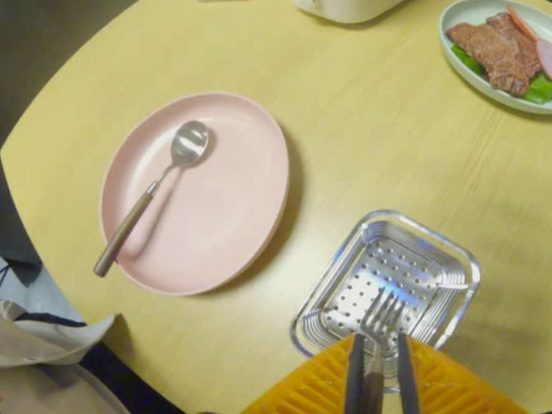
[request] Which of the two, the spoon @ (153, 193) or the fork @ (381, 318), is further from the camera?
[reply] spoon
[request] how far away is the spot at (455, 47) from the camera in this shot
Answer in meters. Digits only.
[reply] 0.286
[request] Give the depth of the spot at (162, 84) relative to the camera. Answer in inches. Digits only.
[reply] 16.1
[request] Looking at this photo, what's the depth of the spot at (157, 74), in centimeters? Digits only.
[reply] 41.9
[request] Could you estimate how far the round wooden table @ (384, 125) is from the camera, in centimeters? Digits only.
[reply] 30.4
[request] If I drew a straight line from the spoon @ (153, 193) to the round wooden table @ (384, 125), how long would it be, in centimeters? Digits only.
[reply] 24.4
